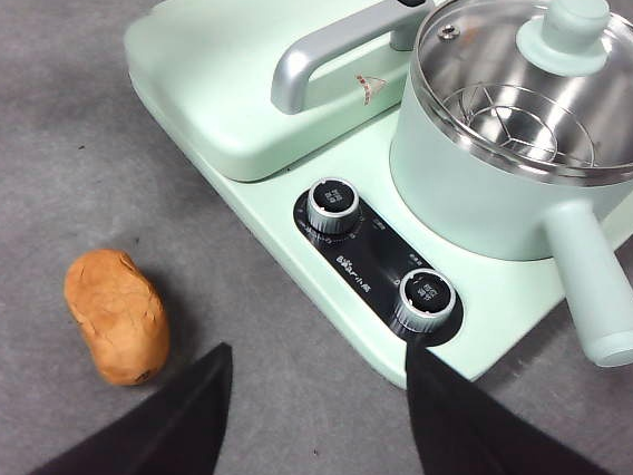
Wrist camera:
Q1. checking depth order, the surface at (2, 453) or the surface at (629, 263) nearer the camera?
A1. the surface at (2, 453)

Q2. distance from camera to the surface at (172, 447) (cm)?
A2. 8.4 cm

Q3. Can you tell me which is farther away, the surface at (27, 448) or the surface at (445, 368)?
A3. the surface at (27, 448)

Q4. is the camera less than 20 cm away from the surface at (509, 134)
Return a boolean.
A4. false

Q5. I need to know if the surface at (289, 55) is closer than 10 cm to the camera. Return a boolean.
A5. false

